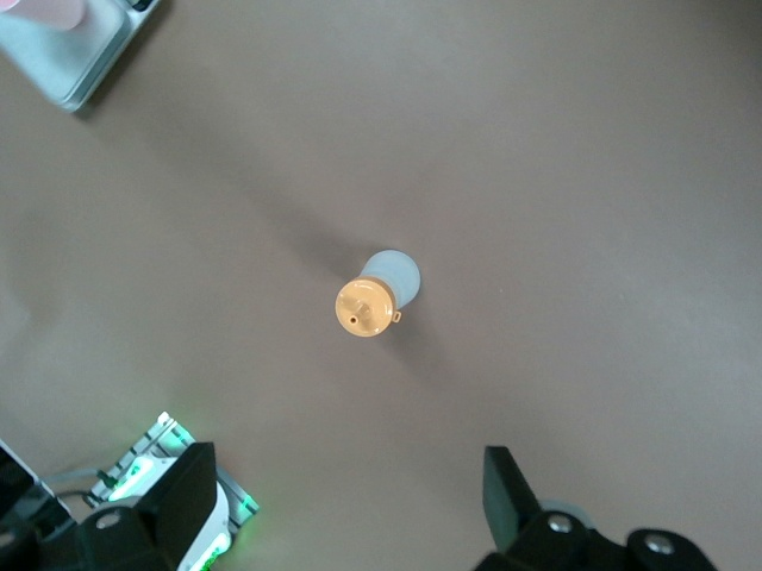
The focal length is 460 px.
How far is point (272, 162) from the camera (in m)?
0.561
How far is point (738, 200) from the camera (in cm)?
48.0
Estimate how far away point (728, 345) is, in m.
0.510
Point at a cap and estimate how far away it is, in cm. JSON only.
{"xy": [366, 306], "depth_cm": 40.6}
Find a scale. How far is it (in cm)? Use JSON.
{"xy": [67, 64], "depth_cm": 54.5}
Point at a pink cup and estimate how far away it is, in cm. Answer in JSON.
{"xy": [64, 18], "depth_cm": 51.2}
